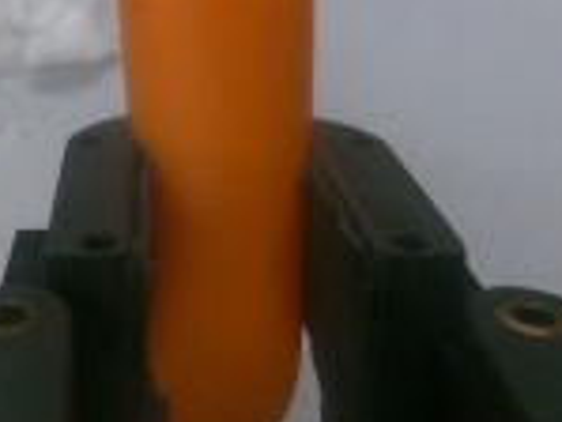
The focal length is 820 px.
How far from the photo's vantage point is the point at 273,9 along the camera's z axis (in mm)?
83

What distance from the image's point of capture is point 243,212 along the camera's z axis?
0.291 feet

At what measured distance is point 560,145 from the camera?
231 millimetres

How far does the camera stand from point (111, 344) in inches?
2.95

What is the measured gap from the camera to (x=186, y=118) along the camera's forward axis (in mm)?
82

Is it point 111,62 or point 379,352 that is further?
point 111,62

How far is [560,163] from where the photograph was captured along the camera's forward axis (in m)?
0.226

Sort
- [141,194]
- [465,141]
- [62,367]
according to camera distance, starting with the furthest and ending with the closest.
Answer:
[465,141]
[141,194]
[62,367]

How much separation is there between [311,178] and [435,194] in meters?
0.129

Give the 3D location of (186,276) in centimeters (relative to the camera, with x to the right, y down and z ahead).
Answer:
(-1.0, 0.7, 8.9)

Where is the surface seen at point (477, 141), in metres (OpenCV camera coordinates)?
(0.051, -0.019, 0.230)

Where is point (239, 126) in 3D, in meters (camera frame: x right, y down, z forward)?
(-0.004, -0.009, 0.083)

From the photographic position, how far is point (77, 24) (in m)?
0.249

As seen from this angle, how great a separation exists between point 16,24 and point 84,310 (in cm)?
20.0

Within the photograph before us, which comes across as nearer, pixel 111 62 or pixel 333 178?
pixel 333 178

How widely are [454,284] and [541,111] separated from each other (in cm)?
17.3

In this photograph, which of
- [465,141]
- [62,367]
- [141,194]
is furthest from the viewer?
[465,141]

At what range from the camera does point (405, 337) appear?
0.079 m

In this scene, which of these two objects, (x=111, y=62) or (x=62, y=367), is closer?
(x=62, y=367)

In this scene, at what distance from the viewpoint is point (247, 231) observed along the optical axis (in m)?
0.090

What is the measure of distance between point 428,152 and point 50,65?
112 mm

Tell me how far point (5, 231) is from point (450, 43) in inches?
5.58
